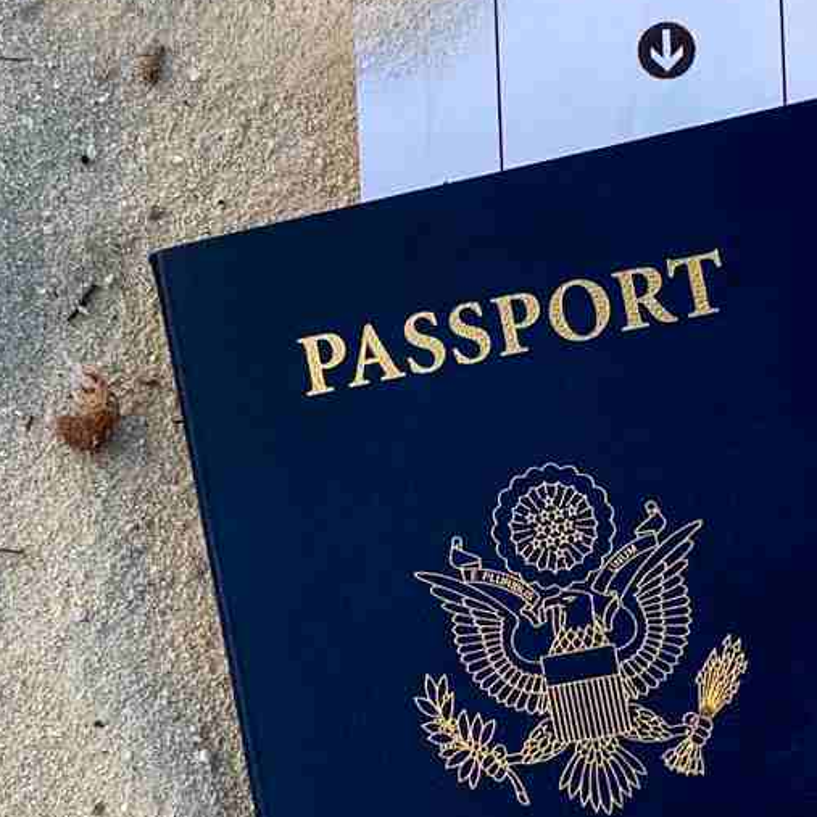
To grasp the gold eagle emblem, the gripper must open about 4 centimetres.
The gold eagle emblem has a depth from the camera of 26 centimetres.
